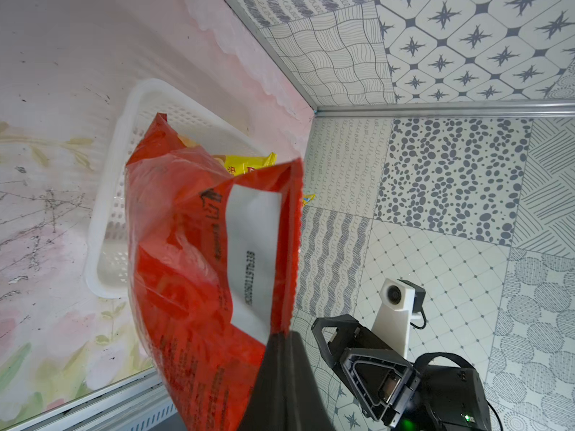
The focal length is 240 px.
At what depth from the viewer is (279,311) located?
87 millimetres

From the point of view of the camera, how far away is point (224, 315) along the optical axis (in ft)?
0.346

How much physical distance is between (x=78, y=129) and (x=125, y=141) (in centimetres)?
10.7

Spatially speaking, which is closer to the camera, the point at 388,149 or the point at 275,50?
the point at 275,50

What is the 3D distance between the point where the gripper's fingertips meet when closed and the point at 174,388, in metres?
0.066

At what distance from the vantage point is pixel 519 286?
0.604m

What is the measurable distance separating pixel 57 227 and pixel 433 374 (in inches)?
20.83

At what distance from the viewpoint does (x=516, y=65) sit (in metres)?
0.521

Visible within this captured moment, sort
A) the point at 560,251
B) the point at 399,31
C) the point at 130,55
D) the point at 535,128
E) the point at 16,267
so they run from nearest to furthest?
the point at 16,267 → the point at 130,55 → the point at 399,31 → the point at 560,251 → the point at 535,128

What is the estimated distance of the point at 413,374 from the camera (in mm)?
274

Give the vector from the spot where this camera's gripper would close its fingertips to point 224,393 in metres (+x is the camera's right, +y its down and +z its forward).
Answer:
(-0.026, 0.024, 0.010)

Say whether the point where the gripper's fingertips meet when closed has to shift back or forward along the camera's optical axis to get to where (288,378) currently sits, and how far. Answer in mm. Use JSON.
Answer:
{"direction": "back", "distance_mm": 25}

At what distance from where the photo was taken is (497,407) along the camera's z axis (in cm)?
60.0

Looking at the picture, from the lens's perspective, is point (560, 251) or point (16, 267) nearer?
point (16, 267)

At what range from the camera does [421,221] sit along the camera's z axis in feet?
2.380

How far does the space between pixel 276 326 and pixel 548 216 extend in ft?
2.653

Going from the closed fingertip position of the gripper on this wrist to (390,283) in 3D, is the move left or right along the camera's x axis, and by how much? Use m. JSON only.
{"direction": "right", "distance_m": 0.133}

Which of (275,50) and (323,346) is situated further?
(275,50)

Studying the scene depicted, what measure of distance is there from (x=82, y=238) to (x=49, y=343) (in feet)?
0.470

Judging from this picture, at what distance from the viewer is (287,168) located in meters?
0.079

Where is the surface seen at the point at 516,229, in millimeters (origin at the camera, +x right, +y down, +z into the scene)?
(576, 32, 618)

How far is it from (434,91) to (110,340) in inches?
35.95

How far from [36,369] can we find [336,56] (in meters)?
0.801

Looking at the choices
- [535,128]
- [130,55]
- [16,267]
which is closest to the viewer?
[16,267]

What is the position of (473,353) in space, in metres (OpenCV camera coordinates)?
(0.476, 0.332, 0.633)

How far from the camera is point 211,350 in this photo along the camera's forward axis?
0.109 metres

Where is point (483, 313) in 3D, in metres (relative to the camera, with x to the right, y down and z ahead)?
(0.501, 0.235, 0.631)
